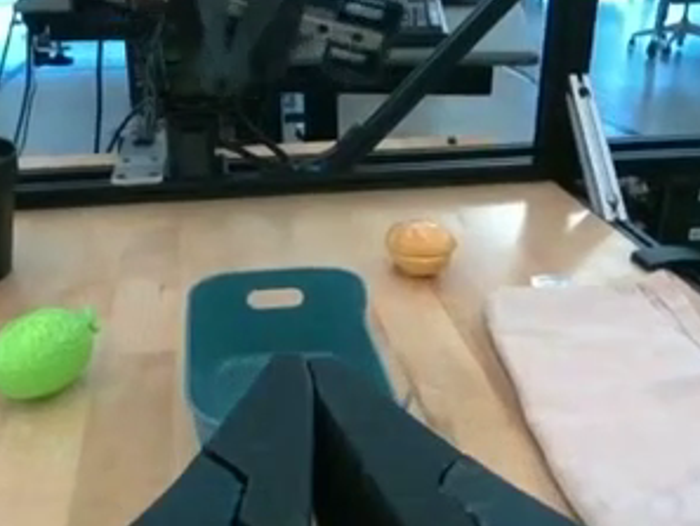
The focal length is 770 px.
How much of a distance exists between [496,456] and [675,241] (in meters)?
0.555

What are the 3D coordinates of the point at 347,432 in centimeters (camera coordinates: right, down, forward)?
(-0.1, 1.8, 8.2)

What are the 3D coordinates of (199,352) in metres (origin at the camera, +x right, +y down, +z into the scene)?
(-0.091, 0.054, 0.450)

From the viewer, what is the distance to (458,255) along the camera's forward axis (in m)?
0.642

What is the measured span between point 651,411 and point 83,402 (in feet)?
1.032

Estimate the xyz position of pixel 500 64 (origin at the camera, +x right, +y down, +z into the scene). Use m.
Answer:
(0.203, -0.273, 1.088)

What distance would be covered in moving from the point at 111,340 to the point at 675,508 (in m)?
0.341

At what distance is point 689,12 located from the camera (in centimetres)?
470.2

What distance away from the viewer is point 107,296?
22.07 inches

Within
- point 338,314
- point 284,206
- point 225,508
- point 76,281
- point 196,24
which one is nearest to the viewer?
point 225,508

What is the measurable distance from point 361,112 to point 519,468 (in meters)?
0.827

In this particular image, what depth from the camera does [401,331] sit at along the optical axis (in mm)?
524

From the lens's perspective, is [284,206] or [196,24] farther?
[284,206]

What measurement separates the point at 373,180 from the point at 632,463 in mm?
455

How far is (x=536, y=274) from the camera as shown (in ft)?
2.004

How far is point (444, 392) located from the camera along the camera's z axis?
45.9 centimetres

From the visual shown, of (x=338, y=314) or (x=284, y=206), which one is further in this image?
(x=284, y=206)

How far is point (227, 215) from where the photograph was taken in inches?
28.13

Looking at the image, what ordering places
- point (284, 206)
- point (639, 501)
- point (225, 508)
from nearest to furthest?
point (225, 508) → point (639, 501) → point (284, 206)

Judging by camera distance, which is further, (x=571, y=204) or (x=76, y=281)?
(x=571, y=204)

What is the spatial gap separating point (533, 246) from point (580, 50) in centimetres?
23.7

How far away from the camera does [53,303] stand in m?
0.550

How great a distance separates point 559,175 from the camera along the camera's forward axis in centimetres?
81.7
